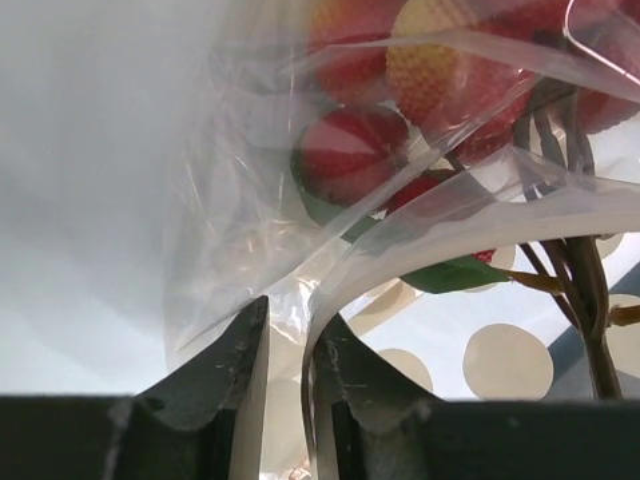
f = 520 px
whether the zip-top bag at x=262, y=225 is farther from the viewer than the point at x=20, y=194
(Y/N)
Y.
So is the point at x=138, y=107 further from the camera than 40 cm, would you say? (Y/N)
N.
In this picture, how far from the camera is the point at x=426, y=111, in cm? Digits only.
15.1
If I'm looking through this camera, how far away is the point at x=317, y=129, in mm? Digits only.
158
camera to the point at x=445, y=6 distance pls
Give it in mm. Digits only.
143
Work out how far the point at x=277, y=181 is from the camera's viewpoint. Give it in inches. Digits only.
6.6
